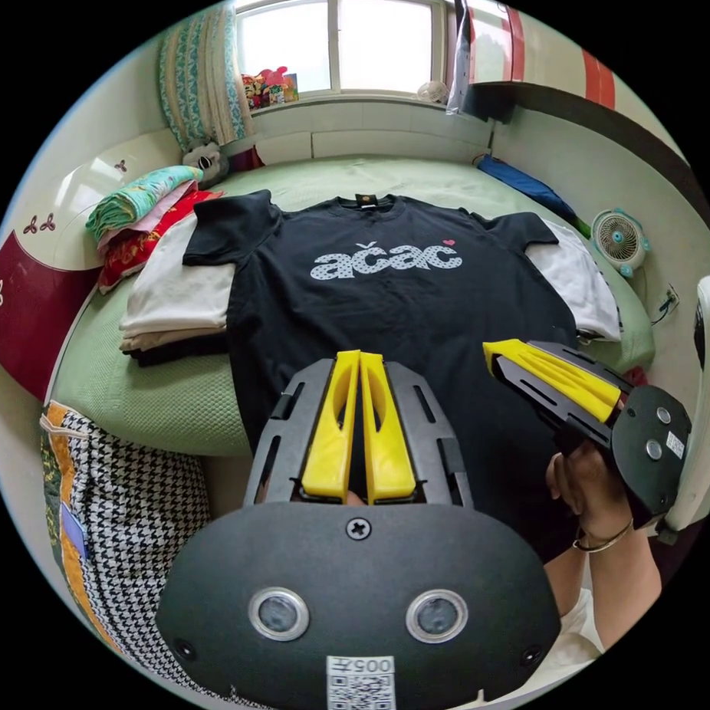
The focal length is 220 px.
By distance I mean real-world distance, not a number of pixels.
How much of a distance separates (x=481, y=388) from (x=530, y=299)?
0.218 m

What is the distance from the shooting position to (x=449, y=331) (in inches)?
11.50

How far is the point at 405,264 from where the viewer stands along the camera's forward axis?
373 millimetres

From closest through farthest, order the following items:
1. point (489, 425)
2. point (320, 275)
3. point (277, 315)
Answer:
1. point (489, 425)
2. point (277, 315)
3. point (320, 275)

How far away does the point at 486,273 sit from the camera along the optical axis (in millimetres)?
351

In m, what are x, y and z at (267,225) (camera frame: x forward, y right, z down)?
(0.368, -0.175, -0.257)

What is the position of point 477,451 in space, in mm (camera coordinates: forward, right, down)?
(212, 143, 112)

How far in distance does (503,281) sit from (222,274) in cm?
49.5

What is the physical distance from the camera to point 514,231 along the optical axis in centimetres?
37.5

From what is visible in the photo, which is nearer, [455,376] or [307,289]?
[455,376]

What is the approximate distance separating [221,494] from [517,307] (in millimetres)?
945

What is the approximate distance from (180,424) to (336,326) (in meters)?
0.291

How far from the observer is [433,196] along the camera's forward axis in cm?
58.4

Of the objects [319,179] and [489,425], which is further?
[319,179]

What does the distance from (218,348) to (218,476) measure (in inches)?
22.15

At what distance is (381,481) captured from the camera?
0.062m

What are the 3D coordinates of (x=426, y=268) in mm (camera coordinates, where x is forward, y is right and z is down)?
(366, 130, -159)

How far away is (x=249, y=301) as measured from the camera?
11.71 inches

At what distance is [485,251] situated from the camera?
1.266ft

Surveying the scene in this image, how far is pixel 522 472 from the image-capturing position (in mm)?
187

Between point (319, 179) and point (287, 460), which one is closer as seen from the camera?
point (287, 460)

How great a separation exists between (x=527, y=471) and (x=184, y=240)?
0.665 meters

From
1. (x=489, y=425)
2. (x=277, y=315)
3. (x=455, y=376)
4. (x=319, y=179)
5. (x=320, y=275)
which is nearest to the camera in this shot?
(x=489, y=425)
